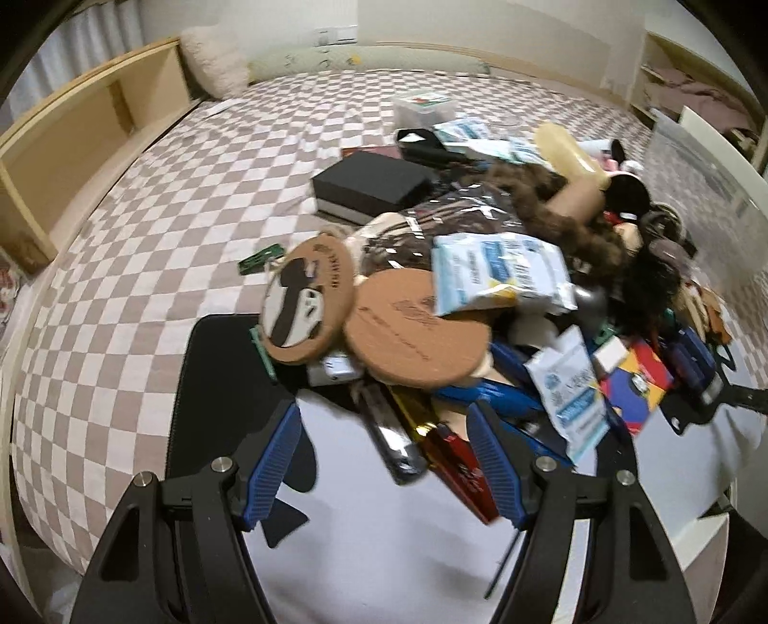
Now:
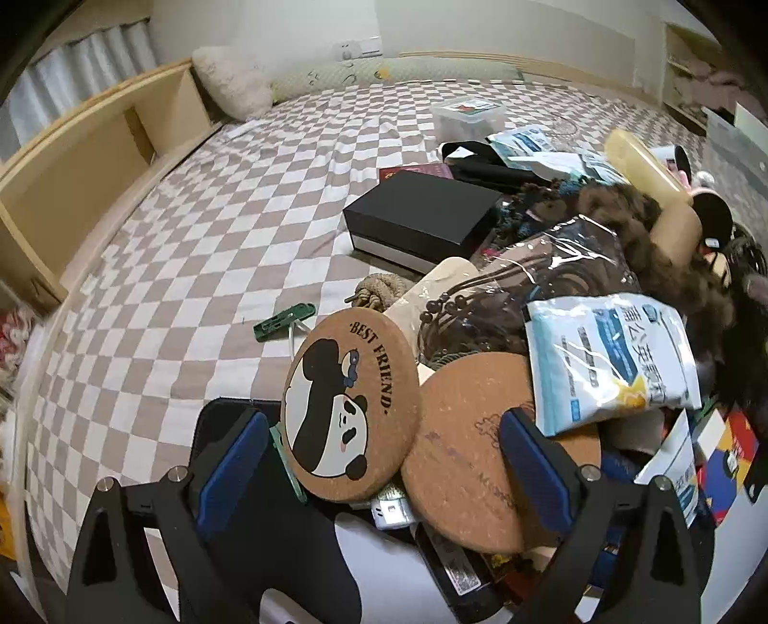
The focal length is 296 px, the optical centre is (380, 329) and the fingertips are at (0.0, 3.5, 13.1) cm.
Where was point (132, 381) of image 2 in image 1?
[129, 314]
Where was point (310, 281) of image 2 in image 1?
[282, 232]
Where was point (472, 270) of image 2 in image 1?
[400, 218]
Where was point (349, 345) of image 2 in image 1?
[312, 258]
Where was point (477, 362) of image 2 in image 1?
[397, 272]
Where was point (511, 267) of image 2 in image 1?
[427, 216]
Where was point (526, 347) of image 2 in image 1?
[431, 264]
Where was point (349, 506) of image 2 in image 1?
[309, 375]
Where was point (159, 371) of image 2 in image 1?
[155, 303]
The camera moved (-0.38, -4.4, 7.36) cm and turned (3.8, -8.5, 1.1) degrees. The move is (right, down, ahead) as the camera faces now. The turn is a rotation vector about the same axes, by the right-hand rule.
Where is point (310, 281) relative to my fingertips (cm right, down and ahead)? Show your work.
Match in image 1: (282, 232)
Lens distortion: too large to triangulate
Depth ≈ 26.0 cm
Right of the camera ≈ -6.4 cm
Down from the camera ≈ -4.4 cm
Offset = (right, down, depth) - fingertips = (-6.4, -4.4, 26.0) - (0.0, 3.5, 13.1) = (-6.4, -7.9, 12.9) cm
Between the fingers? no
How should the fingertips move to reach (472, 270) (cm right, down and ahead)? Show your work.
Match in image 1: (400, 218)
Lens distortion: too large to triangulate
Depth ≈ 16.6 cm
Right of the camera ≈ 5.4 cm
Down from the camera ≈ -3.4 cm
Offset = (right, down, depth) - fingertips = (5.4, -3.4, 16.6) - (0.0, 3.5, 13.1) = (5.4, -6.9, 3.5) cm
Between the fingers? no
